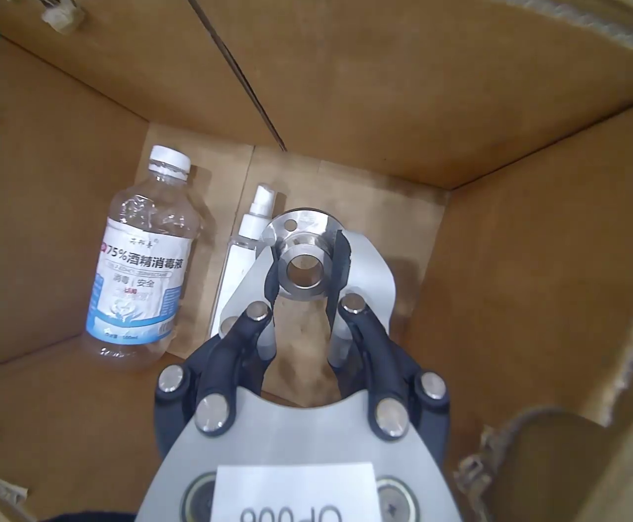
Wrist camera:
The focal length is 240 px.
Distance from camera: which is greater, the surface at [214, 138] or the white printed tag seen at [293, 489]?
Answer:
surface at [214, 138]
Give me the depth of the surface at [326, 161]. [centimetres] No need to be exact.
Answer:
20
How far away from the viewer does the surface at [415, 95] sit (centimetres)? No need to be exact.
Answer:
9
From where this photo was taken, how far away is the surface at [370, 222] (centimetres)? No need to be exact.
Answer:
20
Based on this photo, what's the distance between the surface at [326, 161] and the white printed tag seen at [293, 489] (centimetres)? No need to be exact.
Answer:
20
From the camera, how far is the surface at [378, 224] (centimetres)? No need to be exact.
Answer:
20
